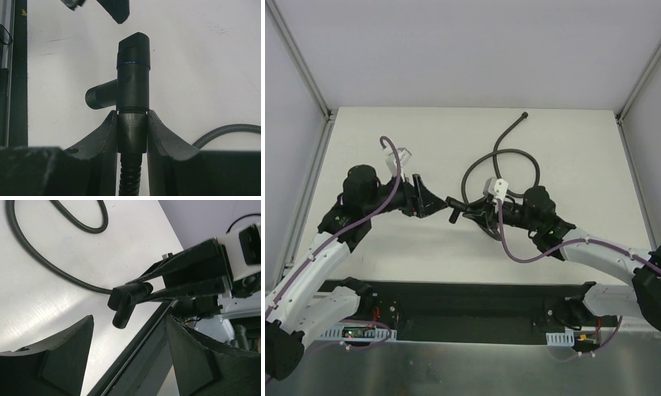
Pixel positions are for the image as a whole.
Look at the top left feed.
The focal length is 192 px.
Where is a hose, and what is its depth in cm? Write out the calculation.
Location: (130, 179)
Edges: (120, 180), (140, 181)
Span in the image = √((140 - 120)² + (181 - 180)²) = 20 px
Actual span ≈ 1.4 cm
Depth = focal length · actual span / span in the image = 192 · 1.4 / 20 = 13.4 cm
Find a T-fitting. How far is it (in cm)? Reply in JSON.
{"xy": [134, 75], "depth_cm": 13.5}
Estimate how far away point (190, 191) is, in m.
0.044
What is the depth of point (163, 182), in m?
0.063
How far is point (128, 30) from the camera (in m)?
0.473
